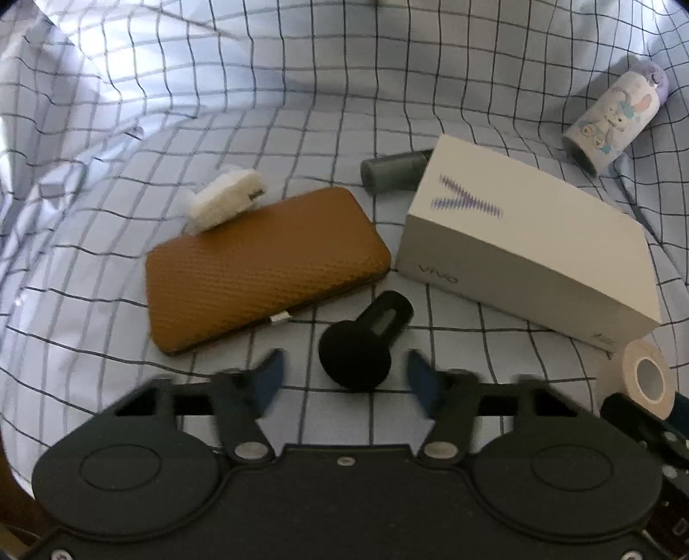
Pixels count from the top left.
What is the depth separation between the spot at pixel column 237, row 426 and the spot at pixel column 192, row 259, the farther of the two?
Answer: about 0.115 m
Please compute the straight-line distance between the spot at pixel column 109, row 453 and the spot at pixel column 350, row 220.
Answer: about 0.181 m
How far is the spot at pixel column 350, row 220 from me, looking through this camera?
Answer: about 0.202 m
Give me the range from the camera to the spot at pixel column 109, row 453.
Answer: about 0.047 m
